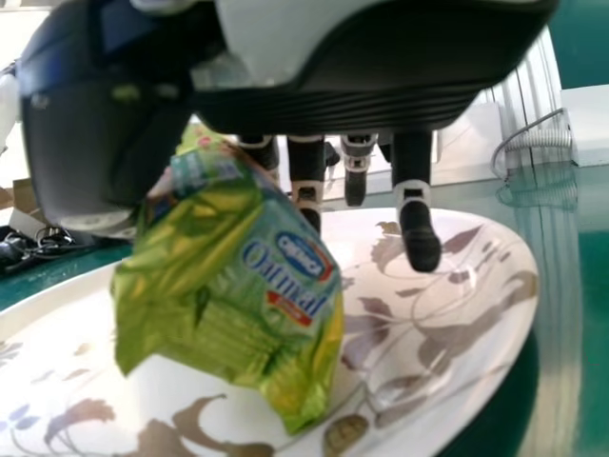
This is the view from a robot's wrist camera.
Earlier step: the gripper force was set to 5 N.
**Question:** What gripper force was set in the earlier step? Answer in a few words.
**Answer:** 5 N

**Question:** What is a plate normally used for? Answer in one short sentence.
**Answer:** A plate is normally used for holding or serving food.

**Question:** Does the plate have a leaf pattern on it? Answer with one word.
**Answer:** Yes

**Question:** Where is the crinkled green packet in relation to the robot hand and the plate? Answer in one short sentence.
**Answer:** The green packet is under the robot hand and above the plate.

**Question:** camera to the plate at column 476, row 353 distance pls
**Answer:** 7.0cm.

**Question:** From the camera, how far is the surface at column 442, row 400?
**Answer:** 5.7cm.

